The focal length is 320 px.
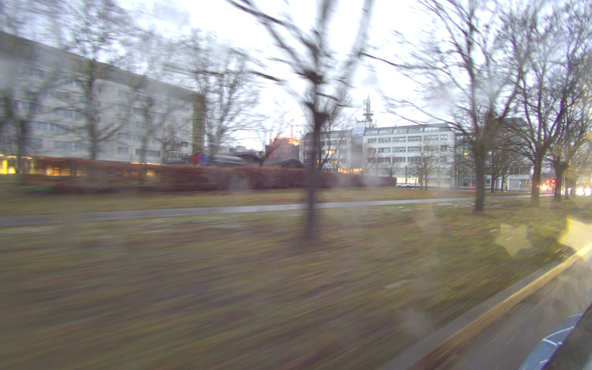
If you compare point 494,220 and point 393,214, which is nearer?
point 494,220

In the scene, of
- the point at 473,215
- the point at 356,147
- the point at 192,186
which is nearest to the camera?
the point at 473,215

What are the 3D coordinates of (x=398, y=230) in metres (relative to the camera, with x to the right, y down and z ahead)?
(2.76, 1.18, 8.66)

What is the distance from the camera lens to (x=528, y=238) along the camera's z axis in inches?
311

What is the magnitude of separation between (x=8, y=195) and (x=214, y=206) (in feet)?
32.4

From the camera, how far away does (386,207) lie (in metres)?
15.9

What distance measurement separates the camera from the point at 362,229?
28.6 ft

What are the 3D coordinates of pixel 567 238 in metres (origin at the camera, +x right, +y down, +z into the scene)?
(6.59, 1.25, 7.84)

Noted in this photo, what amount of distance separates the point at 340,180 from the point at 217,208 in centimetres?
3266

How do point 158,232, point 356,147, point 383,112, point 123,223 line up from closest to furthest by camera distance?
point 158,232
point 123,223
point 383,112
point 356,147

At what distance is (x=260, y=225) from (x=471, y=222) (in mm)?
7009

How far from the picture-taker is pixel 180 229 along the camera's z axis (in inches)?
311

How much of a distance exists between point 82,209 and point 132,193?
7965 millimetres

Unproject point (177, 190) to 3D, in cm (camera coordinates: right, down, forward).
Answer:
(-810, 38, 2190)

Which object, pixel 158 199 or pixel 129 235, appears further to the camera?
pixel 158 199

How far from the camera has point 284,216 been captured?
36.8ft

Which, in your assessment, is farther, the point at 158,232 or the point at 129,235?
the point at 158,232

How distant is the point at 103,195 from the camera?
17266 mm

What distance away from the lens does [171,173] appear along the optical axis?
21.2 meters

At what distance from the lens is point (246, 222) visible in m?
9.45

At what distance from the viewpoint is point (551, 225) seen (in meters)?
10.1

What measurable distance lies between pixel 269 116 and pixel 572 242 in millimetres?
23640

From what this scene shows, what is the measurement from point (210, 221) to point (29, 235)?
13.2 ft
